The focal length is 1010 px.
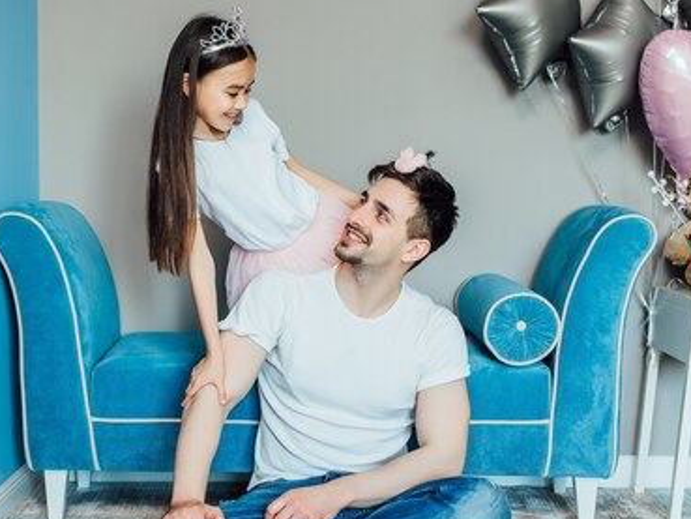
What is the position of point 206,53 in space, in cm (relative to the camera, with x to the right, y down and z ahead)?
(-30, -44, 217)

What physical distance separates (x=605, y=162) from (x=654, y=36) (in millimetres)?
388

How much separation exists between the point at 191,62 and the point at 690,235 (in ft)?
4.69

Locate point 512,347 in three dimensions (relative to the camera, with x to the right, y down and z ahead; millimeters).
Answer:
(387, 205, 2373)

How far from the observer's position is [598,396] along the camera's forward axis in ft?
7.94

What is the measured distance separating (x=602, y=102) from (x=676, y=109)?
0.20 m

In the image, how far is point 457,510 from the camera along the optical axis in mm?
1922

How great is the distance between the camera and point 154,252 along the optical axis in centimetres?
227

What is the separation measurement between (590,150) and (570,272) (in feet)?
1.83

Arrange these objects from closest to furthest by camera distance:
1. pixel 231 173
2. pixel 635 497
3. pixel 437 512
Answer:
pixel 437 512
pixel 231 173
pixel 635 497

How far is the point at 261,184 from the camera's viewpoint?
2.33m

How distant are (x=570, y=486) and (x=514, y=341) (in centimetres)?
67

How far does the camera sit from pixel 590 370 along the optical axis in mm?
2413

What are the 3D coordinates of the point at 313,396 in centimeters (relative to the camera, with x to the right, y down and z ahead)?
(-7, 29, 211)

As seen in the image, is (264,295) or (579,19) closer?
(264,295)

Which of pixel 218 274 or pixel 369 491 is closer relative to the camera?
pixel 369 491

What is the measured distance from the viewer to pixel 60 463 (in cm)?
238

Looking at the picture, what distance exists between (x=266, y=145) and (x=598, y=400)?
99 cm

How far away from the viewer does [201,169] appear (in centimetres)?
229

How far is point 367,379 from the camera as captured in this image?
208cm

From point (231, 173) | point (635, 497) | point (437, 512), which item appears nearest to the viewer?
point (437, 512)

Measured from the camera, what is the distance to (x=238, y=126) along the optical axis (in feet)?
7.72
